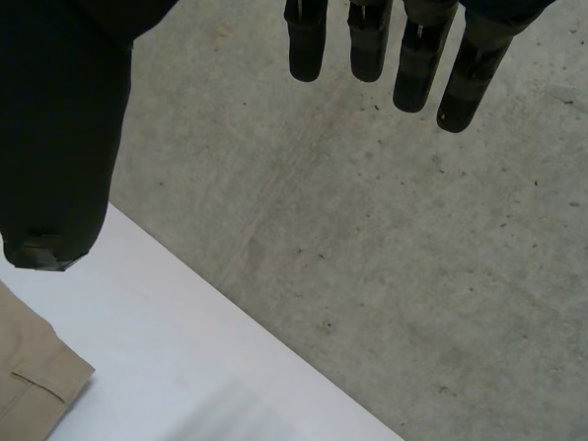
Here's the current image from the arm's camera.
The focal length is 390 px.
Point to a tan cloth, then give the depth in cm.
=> (x=18, y=380), 32.4 centimetres
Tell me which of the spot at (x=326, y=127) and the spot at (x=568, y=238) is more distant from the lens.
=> spot at (x=326, y=127)
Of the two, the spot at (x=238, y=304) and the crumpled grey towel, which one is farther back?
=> not in the image
